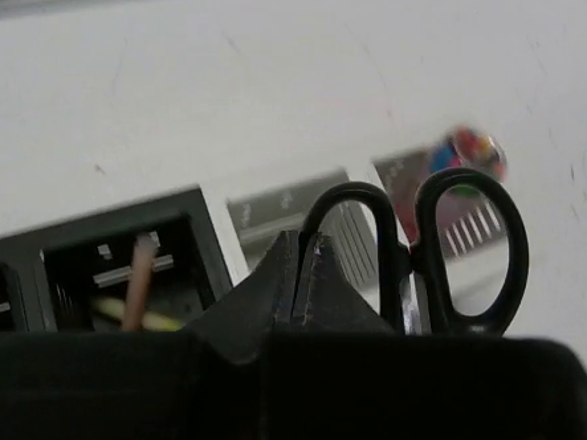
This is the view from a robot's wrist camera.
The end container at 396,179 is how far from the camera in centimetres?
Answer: 32.7 centimetres
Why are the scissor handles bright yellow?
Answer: They aren't; they're black.
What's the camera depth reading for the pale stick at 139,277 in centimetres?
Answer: 29.9 centimetres
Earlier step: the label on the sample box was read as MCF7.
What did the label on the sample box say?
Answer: MCF7
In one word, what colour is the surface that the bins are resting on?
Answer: White
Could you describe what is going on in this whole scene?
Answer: A dark gripper reaches in from the bottom of the view, with a pair of black-handled scissors at its tips. Behind it, a row of black and white bins sits on a scuffed white surface. One black bin has stick-like items in it, and a colourful round object is at the far white bin.
